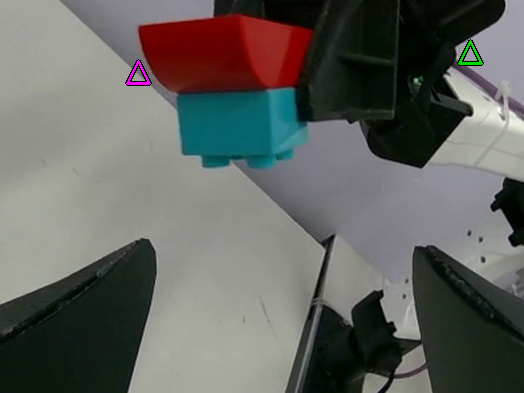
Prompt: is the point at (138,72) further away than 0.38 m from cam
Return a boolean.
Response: true

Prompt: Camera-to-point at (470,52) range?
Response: about 0.739 m

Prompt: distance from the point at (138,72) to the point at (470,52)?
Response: about 0.538 m

